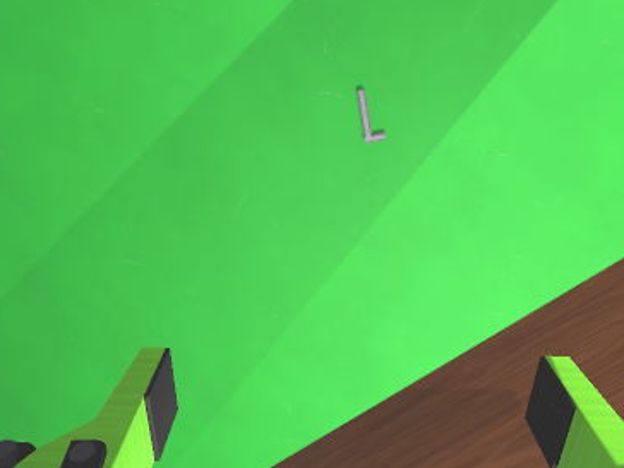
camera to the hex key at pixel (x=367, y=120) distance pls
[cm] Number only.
35.8
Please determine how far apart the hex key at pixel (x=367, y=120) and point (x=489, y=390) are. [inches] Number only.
25.3
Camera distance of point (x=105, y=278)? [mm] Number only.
435
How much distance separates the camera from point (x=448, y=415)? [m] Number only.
0.845
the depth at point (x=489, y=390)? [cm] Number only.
82.7
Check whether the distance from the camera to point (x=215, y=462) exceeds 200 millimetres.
yep
